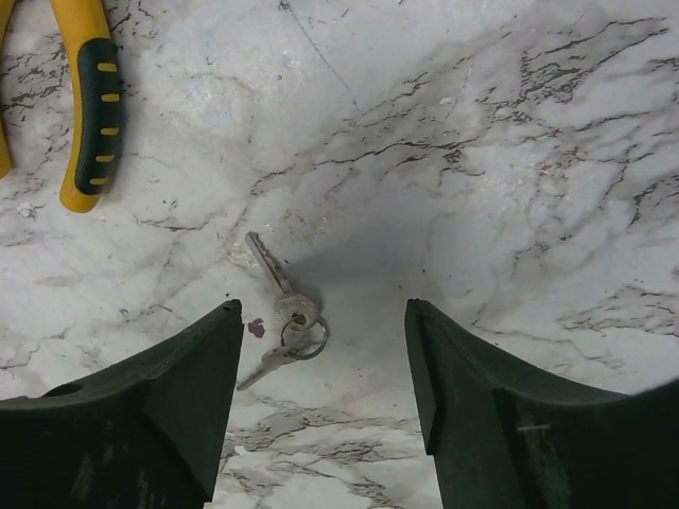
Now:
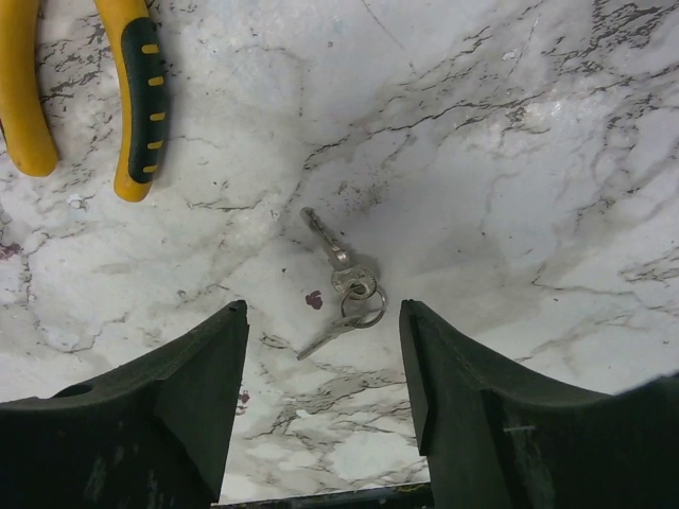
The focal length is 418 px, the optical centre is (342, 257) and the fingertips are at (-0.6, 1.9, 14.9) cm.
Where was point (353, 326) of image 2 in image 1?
[293, 358]
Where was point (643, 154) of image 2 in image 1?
[573, 202]
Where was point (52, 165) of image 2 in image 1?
[5, 172]
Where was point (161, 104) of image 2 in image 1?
[115, 120]
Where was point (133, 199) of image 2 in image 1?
[78, 210]
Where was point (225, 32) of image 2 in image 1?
[182, 59]
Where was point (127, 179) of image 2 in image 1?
[73, 189]
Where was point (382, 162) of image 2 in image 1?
[326, 193]
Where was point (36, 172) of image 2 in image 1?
out of view
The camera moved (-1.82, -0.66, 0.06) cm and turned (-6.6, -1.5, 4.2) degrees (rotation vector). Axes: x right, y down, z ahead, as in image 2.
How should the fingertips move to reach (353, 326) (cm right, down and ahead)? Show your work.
Same point in image 1: (293, 358)
Lens distortion: small
With the camera's turn undone = (293, 358) rotated by (6.6, 1.5, -4.2) degrees = (311, 311)
Disparity in x = 311 - 353 = -42 px
Pixels from centre = 311 - 342 = -31 px
Depth = (focal length · move right - pixels from centre · move ahead) / disparity = (418 · (-1.82) - (-31) · 0.06) / (-42) = (-760.76 - (-1.86)) / (-42) = -758.9 / (-42) = 18.1 cm
Right of the camera = (x - centre x) · depth / focal length = (353 - 342) · 18.1 / 418 = 0.5 cm
Down from the camera = (y - centre y) · depth / focal length = (326 - 257) · 18.1 / 418 = 3.0 cm
From the fingertips = (right, down, depth) - fingertips = (0.5, 3.0, 18.1) - (-0.6, 1.9, 14.9) = (1.1, 1.1, 3.2) cm
Would the fingertips close on that exact spot? no
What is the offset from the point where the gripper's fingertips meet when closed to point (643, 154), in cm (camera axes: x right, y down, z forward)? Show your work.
Same point in image 1: (573, 202)
Lens distortion: small
With the camera's turn undone = (573, 202) rotated by (6.6, 1.5, -4.2) degrees = (587, 133)
Disparity in x = 587 - 643 = -56 px
Pixels from centre = 587 - 342 = 245 px
Depth = (focal length · move right - pixels from centre · move ahead) / disparity = (418 · (-1.82) - 245 · 0.06) / (-56) = (-760.76 - 14.7) / (-56) = -775.46 / (-56) = 13.8 cm
Right of the camera ≈ 10.1 cm
Down from the camera ≈ -3.5 cm
From the fingertips = (right, down, depth) - fingertips = (10.1, -3.5, 13.8) - (-0.6, 1.9, 14.9) = (10.7, -5.4, -1.1) cm
Would the fingertips close on that exact spot? no
